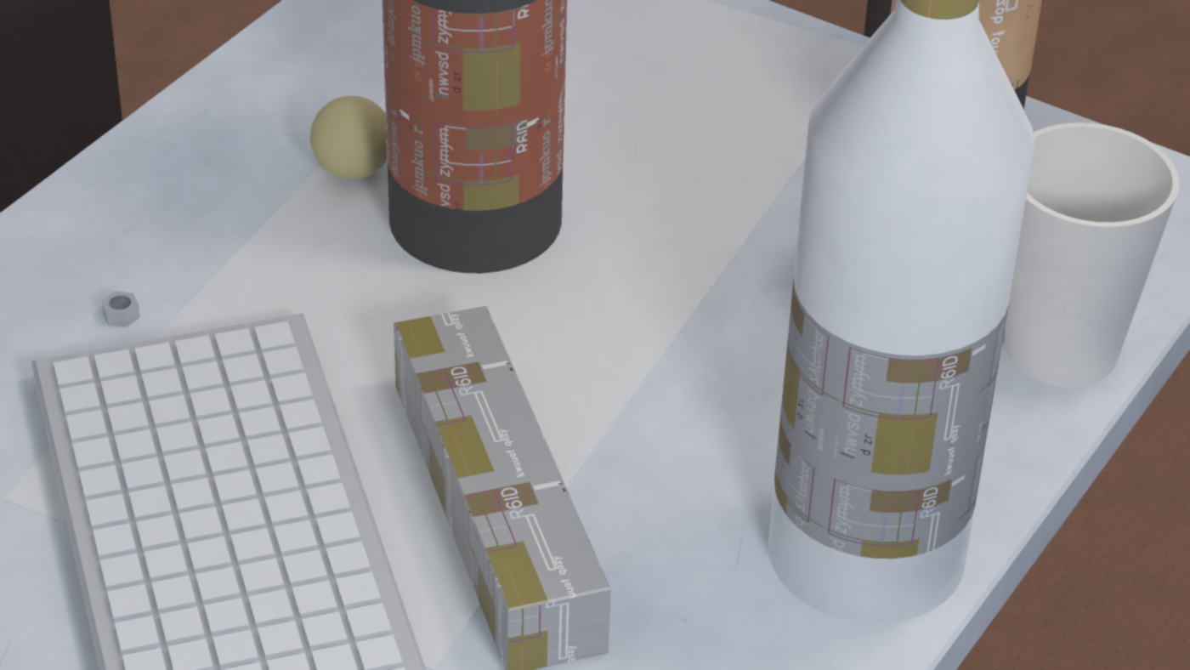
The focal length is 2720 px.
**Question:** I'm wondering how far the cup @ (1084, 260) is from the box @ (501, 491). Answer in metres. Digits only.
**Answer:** 0.3

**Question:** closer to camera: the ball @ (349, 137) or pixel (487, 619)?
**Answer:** pixel (487, 619)

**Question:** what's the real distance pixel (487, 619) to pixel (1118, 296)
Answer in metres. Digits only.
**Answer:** 0.3

